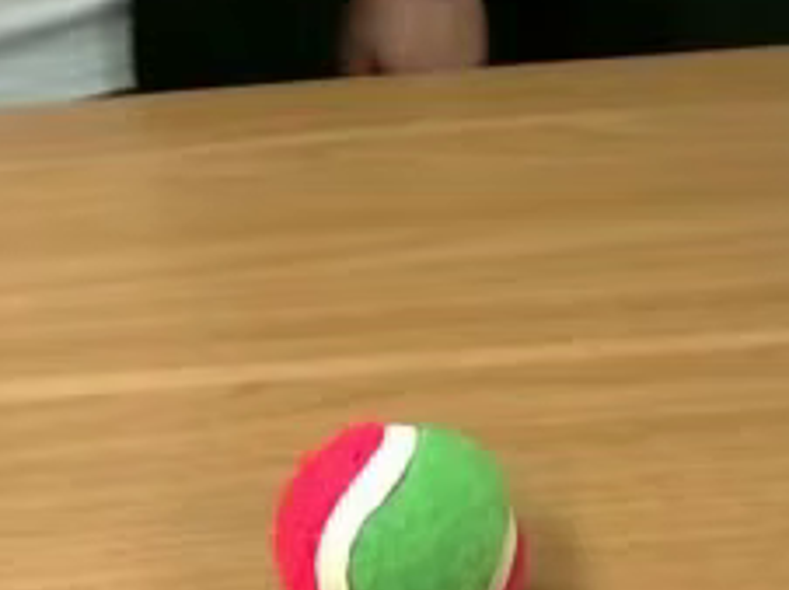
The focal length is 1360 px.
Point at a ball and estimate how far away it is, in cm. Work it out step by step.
Position in the image: (399, 528)
Endpoints: (277, 548), (521, 548)
Apparent span = 521 - 277 = 244 px
Actual span ~ 6.2 cm
Distance = focal length * actual span / apparent span = 1360 * 6.2 / 244 = 34.6 cm
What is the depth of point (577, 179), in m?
0.56
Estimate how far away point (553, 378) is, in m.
0.46
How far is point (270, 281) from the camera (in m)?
0.53
